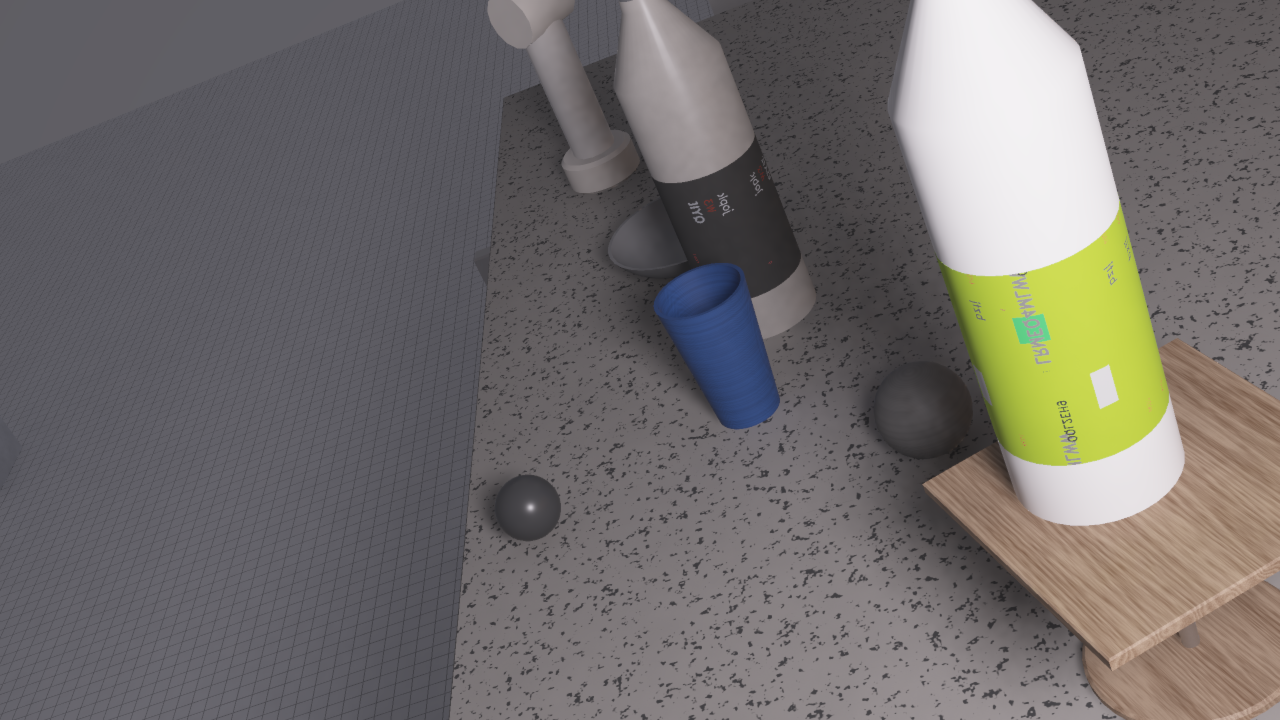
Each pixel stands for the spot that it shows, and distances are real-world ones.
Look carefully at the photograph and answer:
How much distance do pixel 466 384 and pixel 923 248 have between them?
2.045 meters

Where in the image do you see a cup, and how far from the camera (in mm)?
(721, 342), 1155 mm

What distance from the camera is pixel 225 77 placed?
5826 millimetres

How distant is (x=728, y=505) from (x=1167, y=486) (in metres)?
0.396

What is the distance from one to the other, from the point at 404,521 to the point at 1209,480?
2274 mm

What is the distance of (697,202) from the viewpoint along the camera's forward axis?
1.233m

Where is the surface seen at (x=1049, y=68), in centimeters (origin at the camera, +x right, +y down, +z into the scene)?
(17.5, -12.5, 68.2)

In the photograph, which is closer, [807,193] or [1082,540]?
[1082,540]

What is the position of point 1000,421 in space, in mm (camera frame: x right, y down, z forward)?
(179, 31, 793)

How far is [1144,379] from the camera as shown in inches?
30.12

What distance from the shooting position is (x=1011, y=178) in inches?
27.33

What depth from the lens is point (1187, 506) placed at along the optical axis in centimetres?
78.4

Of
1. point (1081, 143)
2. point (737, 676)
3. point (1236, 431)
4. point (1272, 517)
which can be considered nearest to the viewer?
point (1081, 143)

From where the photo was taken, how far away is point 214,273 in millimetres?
4297

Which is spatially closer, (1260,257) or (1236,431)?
(1236,431)

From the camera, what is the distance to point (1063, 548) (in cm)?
79.3

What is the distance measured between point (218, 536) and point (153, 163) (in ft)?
8.218

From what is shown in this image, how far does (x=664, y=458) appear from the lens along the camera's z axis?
47.77 inches
